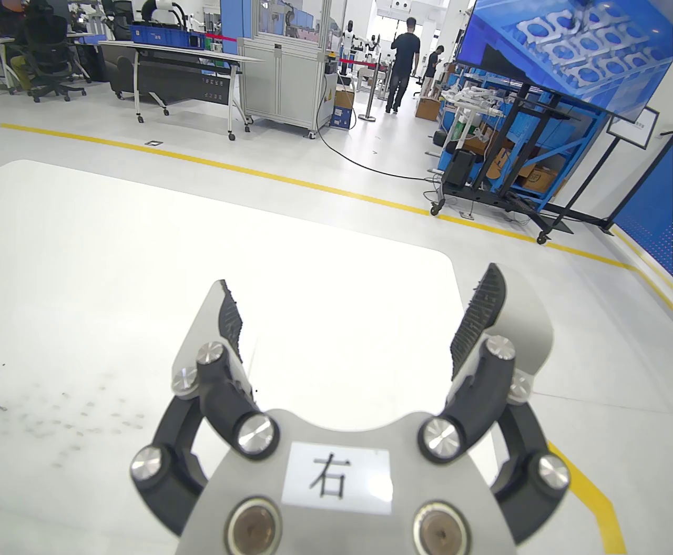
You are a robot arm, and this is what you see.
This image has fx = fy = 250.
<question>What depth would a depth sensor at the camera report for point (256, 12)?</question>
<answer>2.44 m or so.</answer>
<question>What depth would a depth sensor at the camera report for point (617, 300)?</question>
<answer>1.70 m or so.</answer>
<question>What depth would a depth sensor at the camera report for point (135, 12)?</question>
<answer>2.72 m or so.</answer>
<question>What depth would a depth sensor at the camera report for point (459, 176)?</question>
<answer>2.20 m or so.</answer>
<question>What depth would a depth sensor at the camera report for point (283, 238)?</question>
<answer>0.45 m or so.</answer>
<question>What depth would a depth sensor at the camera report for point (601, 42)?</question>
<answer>1.48 m or so.</answer>
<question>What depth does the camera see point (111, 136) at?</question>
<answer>2.25 m.</answer>
